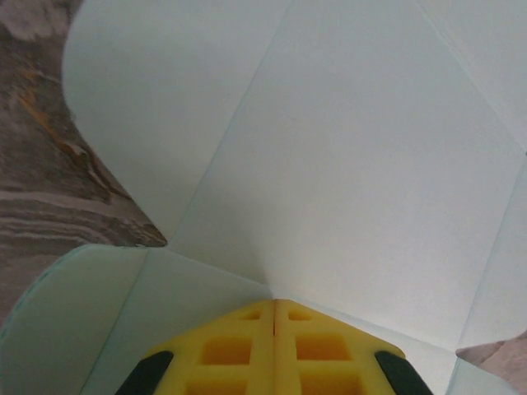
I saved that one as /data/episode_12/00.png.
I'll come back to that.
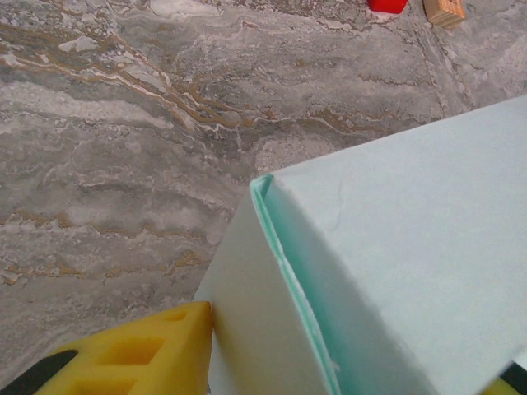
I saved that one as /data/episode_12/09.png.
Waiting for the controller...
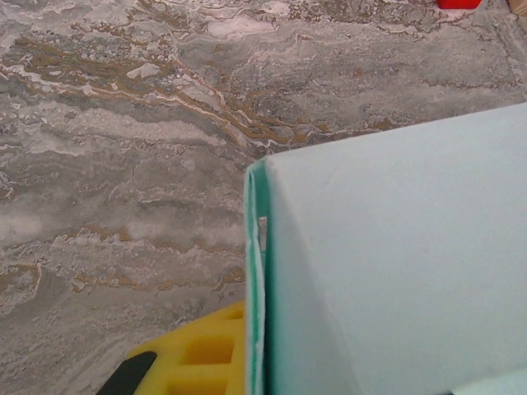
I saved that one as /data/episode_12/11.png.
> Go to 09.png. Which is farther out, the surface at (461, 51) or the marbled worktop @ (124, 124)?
the surface at (461, 51)
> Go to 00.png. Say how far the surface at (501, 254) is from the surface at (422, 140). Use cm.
8.2 cm
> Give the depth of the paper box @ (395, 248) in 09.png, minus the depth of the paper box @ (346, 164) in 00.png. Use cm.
-4.0 cm
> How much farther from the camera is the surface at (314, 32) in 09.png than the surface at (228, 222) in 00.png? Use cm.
13.2 cm
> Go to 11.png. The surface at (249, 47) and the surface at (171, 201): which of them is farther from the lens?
the surface at (249, 47)
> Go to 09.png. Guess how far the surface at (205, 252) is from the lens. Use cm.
14.4 cm
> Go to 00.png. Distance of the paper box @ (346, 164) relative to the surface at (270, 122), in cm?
3.0 cm
